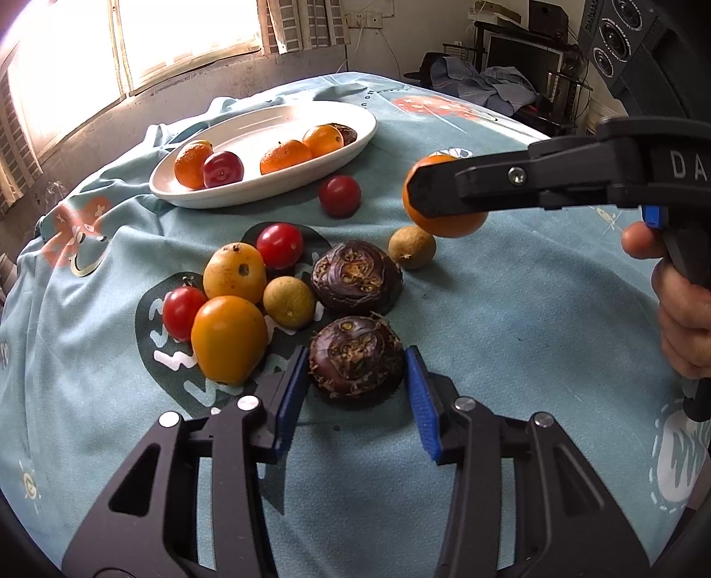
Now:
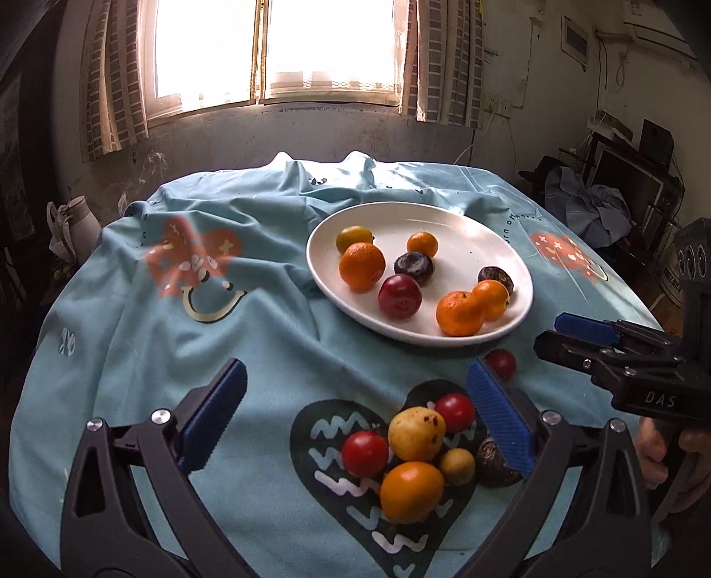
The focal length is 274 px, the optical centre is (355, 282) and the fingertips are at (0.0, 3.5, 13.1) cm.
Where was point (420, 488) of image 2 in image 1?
[216, 319]
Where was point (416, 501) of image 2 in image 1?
[214, 340]
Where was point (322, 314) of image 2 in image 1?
[168, 219]
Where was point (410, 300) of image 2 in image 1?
[228, 169]
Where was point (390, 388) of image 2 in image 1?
[214, 247]
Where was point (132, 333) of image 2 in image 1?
[38, 311]
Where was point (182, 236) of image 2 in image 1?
[65, 220]
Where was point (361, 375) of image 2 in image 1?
[181, 241]
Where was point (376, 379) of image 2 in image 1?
[200, 243]
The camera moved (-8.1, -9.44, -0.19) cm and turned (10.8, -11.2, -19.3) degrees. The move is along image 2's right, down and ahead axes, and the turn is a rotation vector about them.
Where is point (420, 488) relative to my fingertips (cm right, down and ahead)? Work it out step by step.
In image 1: (216, 319)
Lens distortion: too large to triangulate
Depth ≈ 11.7 cm
Right of the camera ≈ 3.6 cm
Down from the camera ≈ 11.5 cm
From the fingertips = (right, down, depth) − fingertips = (3.6, 11.5, 11.7) − (0.0, 3.5, 13.1) = (3.6, 8.0, -1.4) cm
If I closed now, would that point be between the fingertips? no
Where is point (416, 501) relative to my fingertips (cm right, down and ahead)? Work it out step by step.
In image 1: (214, 340)
Lens distortion: too large to triangulate
Depth ≈ 11.3 cm
Right of the camera ≈ 3.4 cm
Down from the camera ≈ 12.2 cm
From the fingertips = (right, down, depth) − fingertips = (3.4, 12.2, 11.3) − (0.0, 3.5, 13.1) = (3.4, 8.7, -1.8) cm
If I closed now, would that point be between the fingertips? no
